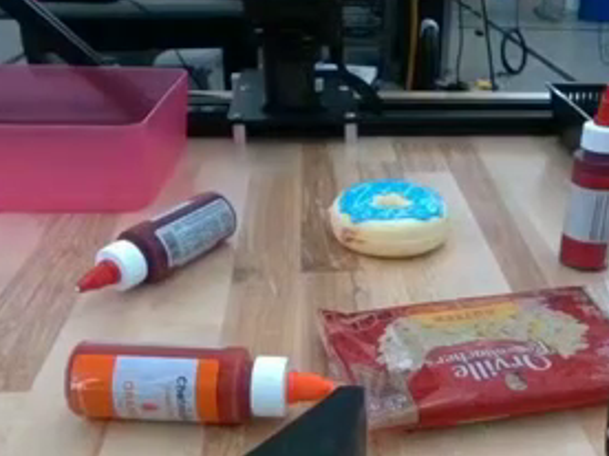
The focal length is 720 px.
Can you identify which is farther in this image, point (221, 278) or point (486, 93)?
point (486, 93)

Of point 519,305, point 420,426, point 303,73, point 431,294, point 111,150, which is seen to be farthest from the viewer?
point 303,73

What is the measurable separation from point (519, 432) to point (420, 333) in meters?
0.077

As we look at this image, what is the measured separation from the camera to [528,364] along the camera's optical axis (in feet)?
1.112

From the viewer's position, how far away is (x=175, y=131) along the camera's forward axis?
65.1 centimetres

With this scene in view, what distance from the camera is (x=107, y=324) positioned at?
1.382ft

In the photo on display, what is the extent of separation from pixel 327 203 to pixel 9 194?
23.1 cm

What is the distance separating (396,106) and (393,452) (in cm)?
52.2

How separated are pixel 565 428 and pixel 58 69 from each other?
0.568m

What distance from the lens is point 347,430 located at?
0.088 metres

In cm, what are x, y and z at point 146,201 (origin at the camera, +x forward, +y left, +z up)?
(57.7, 11.7, 1.9)

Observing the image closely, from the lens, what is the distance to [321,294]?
1.457 feet

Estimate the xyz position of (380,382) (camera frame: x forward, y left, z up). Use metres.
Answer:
(0.334, -0.036, -0.073)

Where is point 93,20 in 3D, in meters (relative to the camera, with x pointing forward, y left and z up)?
(1.059, 0.277, 0.277)

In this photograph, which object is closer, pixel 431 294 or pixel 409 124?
pixel 431 294

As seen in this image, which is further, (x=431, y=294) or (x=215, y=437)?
(x=431, y=294)

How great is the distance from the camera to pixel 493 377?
328 mm

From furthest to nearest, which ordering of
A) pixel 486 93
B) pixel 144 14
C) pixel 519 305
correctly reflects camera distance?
1. pixel 144 14
2. pixel 486 93
3. pixel 519 305

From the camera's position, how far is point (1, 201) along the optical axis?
57.1cm

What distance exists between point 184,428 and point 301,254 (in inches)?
7.28

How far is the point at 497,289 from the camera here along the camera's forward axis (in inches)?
17.37

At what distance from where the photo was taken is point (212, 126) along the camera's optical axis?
0.736 meters

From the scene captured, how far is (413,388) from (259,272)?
0.573ft
